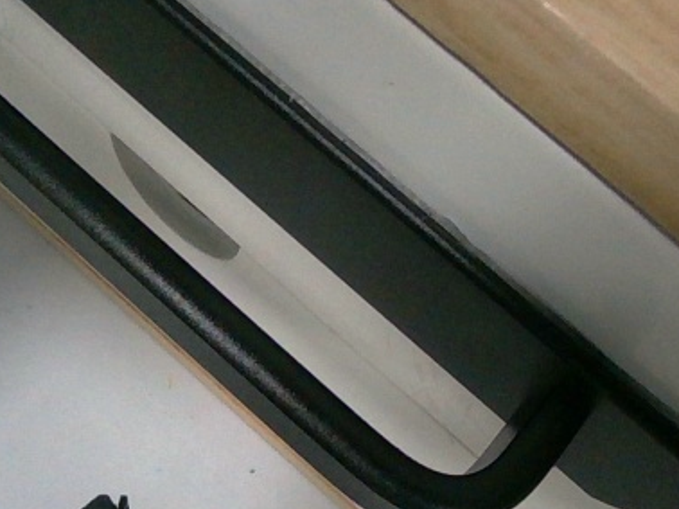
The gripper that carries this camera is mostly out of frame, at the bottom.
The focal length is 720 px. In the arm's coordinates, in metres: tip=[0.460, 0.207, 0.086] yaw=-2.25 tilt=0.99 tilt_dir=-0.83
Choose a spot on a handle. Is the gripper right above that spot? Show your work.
Handle: at (290, 382)
Where the gripper would land: (381, 496)
Offset right in the image ~ -0.015 m
Offset up in the image ~ 0.012 m
Image right, in the arm's axes = (cos(yaw), sin(yaw)) = (cos(-2.25), sin(-2.25)) = (-0.628, -0.778)
Image up, in the arm's axes = (-sin(yaw), cos(yaw)) = (0.778, -0.628)
Move = offset right * image right + offset up * image up = -0.015 * (-0.628, -0.778) + 0.012 * (0.778, -0.628) = (0.019, 0.004) m
New position = tip + move = (0.460, 0.207) + (0.019, 0.004) = (0.479, 0.211) m
Length of the move = sqrt(0.019**2 + 0.004**2) = 0.019 m
Lined up (within 0.02 m)? 0.019 < 0.02, so yes
